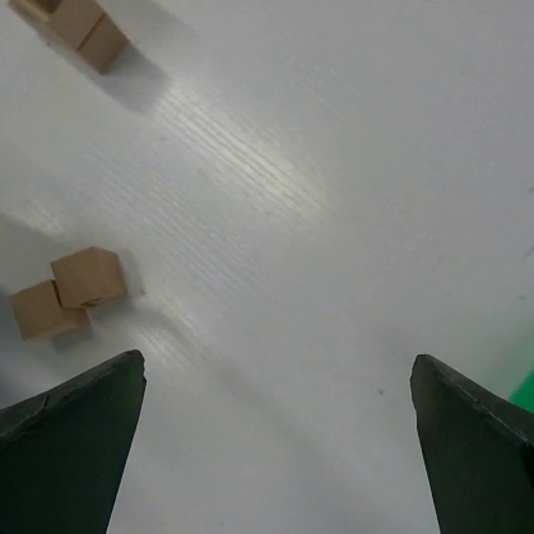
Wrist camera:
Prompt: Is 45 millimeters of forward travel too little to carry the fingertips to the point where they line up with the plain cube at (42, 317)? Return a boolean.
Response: true

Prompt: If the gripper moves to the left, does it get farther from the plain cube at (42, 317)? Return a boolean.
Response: false

